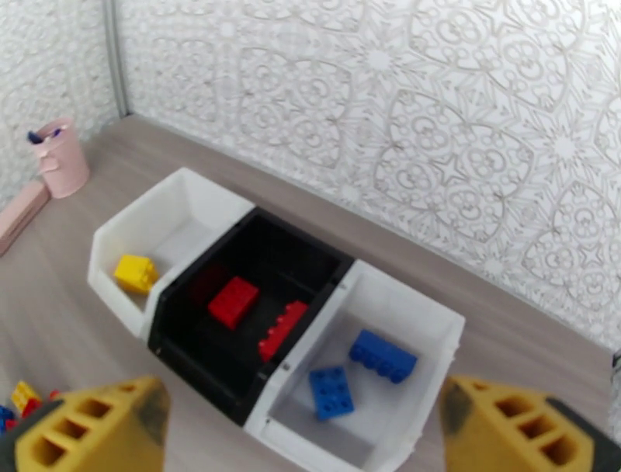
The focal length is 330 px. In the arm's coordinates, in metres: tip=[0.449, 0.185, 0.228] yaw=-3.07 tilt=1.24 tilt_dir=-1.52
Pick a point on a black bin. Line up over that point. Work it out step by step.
Black bin: pixel (168, 341)
Where the gripper would land: (294, 453)
Offset right in the image ≈ -0.117 m
Offset up in the image ≈ 0.090 m
Image right, in the arm's axes = (cos(yaw), sin(yaw)) = (cos(-3.07), sin(-3.07)) = (-0.997, -0.072)
Image up, in the arm's axes = (-sin(yaw), cos(yaw)) = (0.072, -0.997)
Move = offset right × image right + offset up × image up = -0.117 × (-0.997, -0.072) + 0.090 × (0.072, -0.997) = (0.123, -0.081) m
Target = tip + move = (0.449, 0.185) + (0.123, -0.081) = (0.572, 0.104) m
Distance to move = √(0.123² + (-0.081)²) = 0.147 m
Lined up before moving (within 0.02 m)? 0.147 ≥ 0.02, so no
